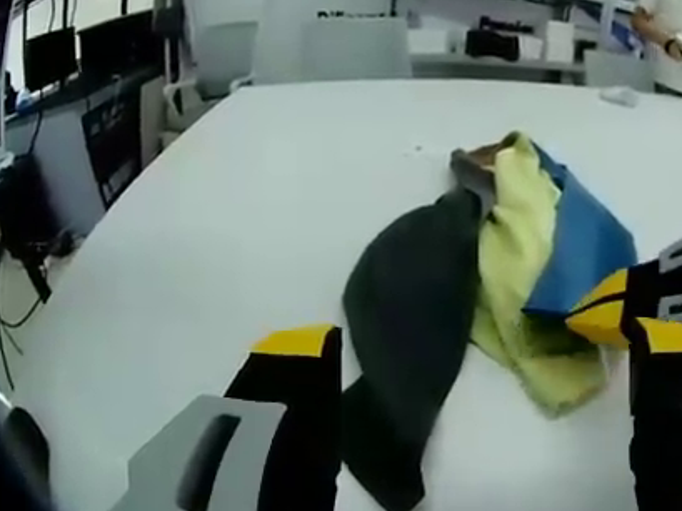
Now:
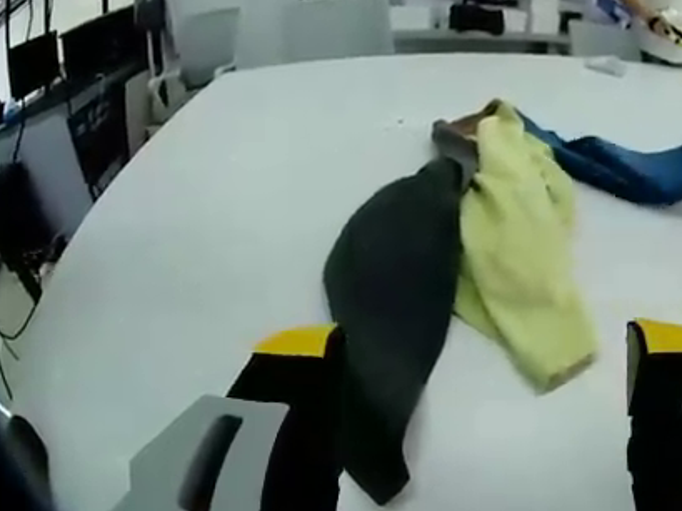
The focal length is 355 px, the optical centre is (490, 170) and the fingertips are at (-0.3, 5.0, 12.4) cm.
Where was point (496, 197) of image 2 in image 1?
[512, 230]
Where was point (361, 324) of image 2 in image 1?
[379, 349]
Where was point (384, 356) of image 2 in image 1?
[400, 380]
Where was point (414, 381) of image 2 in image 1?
[429, 404]
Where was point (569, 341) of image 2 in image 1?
[579, 370]
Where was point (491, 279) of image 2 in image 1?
[506, 310]
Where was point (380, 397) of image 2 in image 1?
[396, 415]
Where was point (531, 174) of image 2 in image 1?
[545, 208]
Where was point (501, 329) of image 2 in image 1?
[515, 359]
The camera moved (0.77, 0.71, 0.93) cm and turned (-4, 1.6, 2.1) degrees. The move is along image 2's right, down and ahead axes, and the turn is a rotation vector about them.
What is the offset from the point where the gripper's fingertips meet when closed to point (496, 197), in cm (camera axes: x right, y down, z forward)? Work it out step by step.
In image 1: (512, 230)
Lens distortion: small
Corrected for the turn = (512, 230) rotated by (4, -1.6, -2.1) degrees = (504, 204)
Shift in x = 504 - 496 = 8 px, too small to triangulate
Depth by eye ≈ 28.7 cm
Right of the camera = (x - centre x) × depth / focal length = (496 - 490) × 28.7 / 355 = 0.5 cm
Down from the camera = (y - centre y) × depth / focal length = (197 - 170) × 28.7 / 355 = 2.2 cm
Offset = (right, down, depth) - fingertips = (0.5, 2.2, 28.7) - (-0.3, 5.0, 12.4) = (0.8, -2.8, 16.3) cm
Between the fingers? no
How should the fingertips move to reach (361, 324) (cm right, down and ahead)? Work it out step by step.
In image 1: (379, 349)
Lens distortion: too large to triangulate
Depth by eye ≈ 19.5 cm
Right of the camera ≈ -8.0 cm
Down from the camera ≈ 9.6 cm
Offset = (right, down, depth) - fingertips = (-8.0, 9.6, 19.5) - (-0.3, 5.0, 12.4) = (-7.7, 4.6, 7.1) cm
Between the fingers? no
